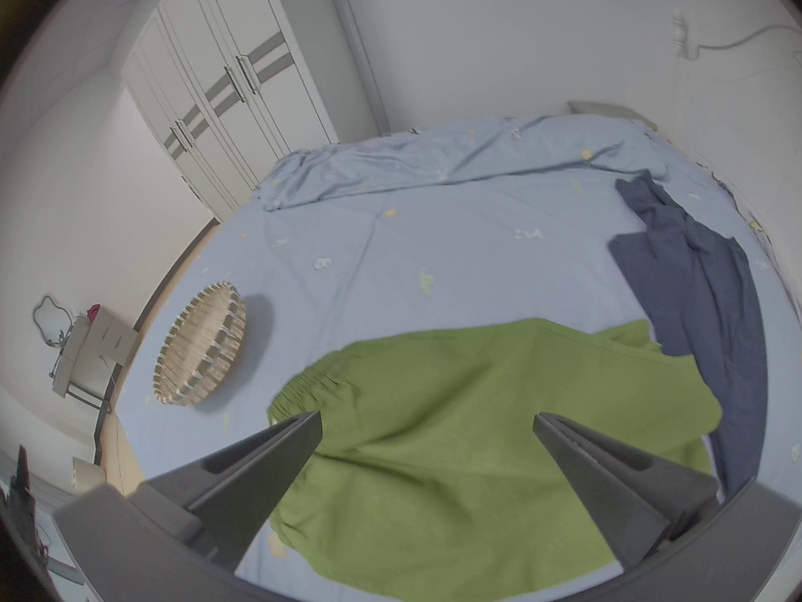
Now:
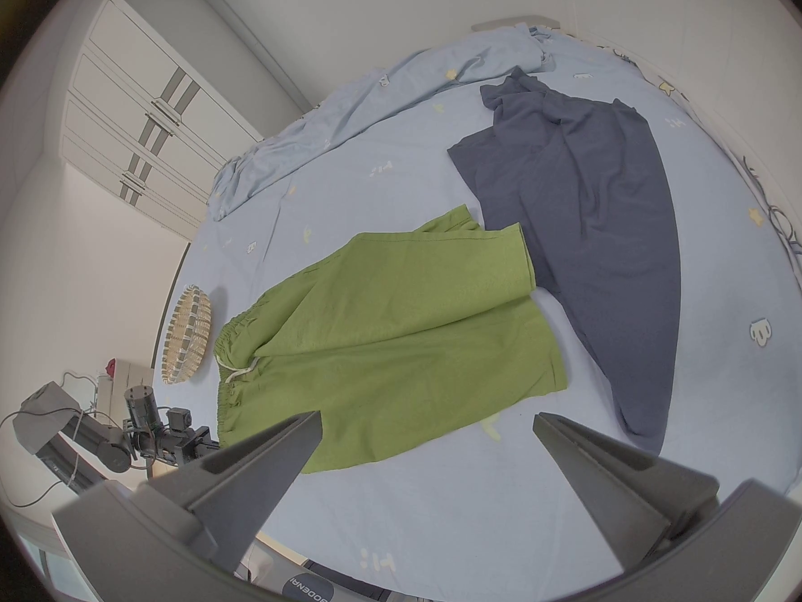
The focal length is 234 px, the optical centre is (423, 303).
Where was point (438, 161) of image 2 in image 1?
[598, 252]
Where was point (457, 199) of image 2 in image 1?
[628, 307]
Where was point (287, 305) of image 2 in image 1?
[427, 389]
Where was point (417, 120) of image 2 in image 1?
[556, 191]
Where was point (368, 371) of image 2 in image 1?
[548, 498]
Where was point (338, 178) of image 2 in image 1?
[465, 224]
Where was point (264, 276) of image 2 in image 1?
[350, 314]
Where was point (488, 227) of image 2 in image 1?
[664, 351]
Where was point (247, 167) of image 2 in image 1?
[321, 165]
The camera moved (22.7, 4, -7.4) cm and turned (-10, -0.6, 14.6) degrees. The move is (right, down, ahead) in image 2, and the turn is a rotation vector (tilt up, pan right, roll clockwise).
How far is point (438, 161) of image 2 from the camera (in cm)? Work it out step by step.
In image 1: (598, 252)
Lens distortion: too large to triangulate
Estimated depth ≈ 37.2 cm
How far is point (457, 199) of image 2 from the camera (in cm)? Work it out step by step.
In image 1: (628, 307)
Lens distortion: too large to triangulate
Estimated depth ≈ 32.3 cm
